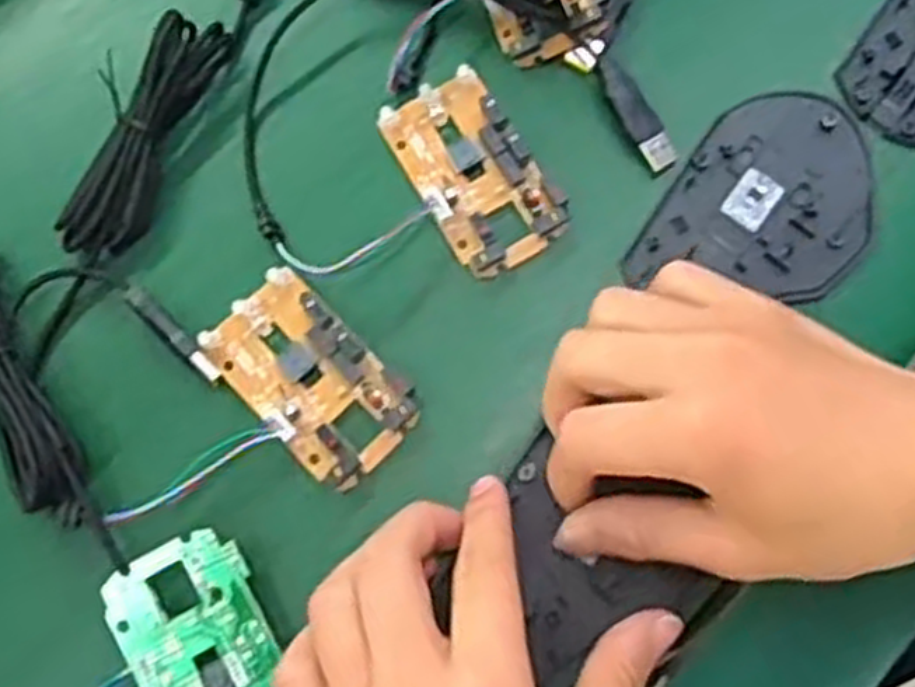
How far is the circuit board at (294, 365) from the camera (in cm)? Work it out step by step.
Endpoints: (233, 304), (388, 459)
Actual size ≈ 8.1 cm
Size in the image = √((388 − 233)² + (459 − 304)²) = 219 px
Focal length ≈ 1050 px
Depth = focal length × actual size / size in the image = 1050 × 8.1 / 219 = 38.8 cm
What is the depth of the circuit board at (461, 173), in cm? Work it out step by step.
Endpoints: (425, 87), (530, 262)
Actual size ≈ 7.8 cm
Size in the image = √((530 − 425)² + (262 − 87)²) = 204 px
Depth = focal length × actual size / size in the image = 1050 × 7.8 / 204 = 40.1 cm
